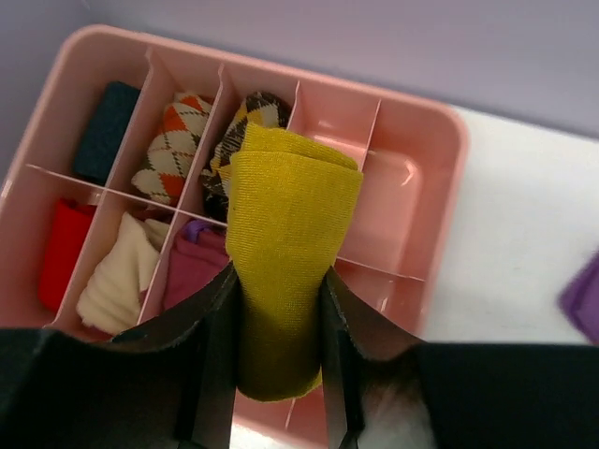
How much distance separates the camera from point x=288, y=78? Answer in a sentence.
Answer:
The camera sees point x=288, y=78 at a depth of 265 mm.
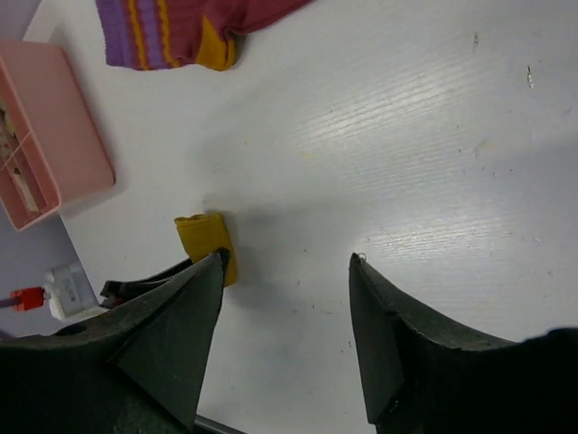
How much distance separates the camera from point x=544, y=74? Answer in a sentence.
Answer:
The camera sees point x=544, y=74 at a depth of 199 mm.
